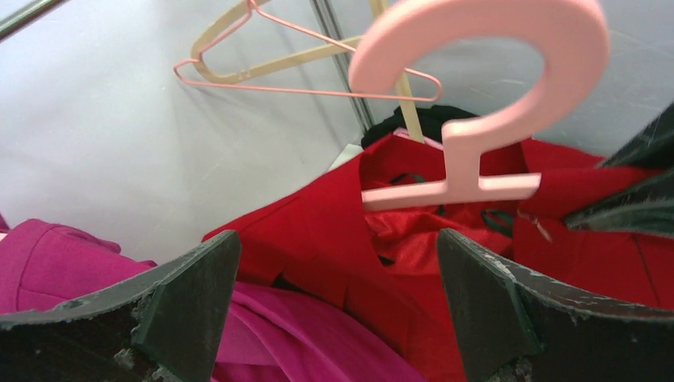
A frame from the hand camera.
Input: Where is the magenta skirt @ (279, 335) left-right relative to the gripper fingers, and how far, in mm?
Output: I'd say 42 millimeters to the left.
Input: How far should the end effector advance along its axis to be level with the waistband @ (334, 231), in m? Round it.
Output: About 0.03 meters.
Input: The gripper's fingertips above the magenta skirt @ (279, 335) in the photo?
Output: Yes.
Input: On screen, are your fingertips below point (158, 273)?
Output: No.
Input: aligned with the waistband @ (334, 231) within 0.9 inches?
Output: No
